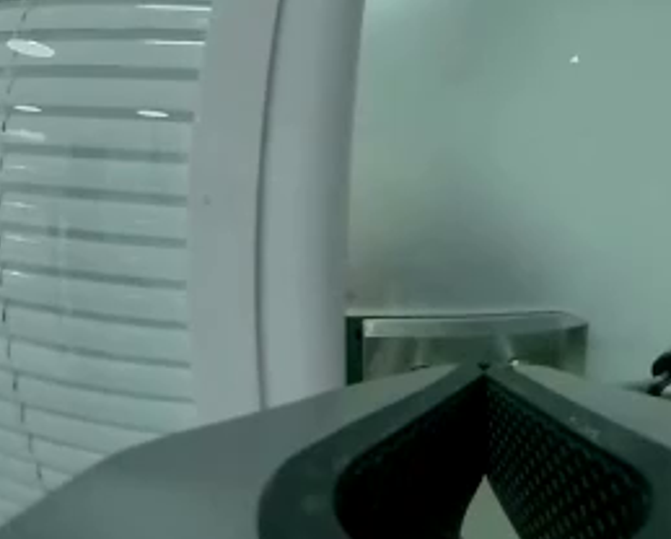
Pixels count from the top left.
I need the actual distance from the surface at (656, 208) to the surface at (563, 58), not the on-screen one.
5.8 inches.
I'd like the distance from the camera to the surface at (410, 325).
10.4 inches.
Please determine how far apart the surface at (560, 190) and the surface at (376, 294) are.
6.0 inches.
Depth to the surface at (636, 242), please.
9.7 inches.
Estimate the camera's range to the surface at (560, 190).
9.6 inches.
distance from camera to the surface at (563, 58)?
8.7 inches.
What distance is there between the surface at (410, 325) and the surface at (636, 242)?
7.5 inches.
